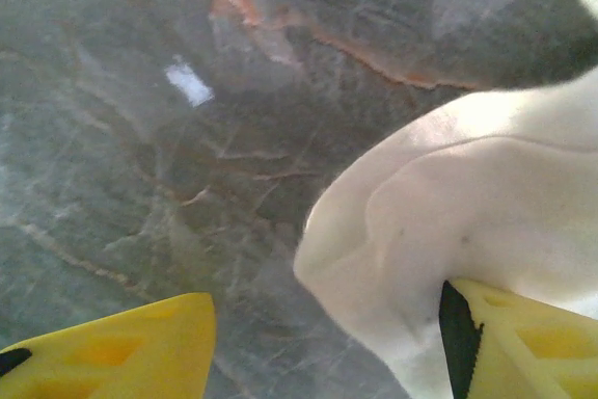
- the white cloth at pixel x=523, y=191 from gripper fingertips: 49 mm
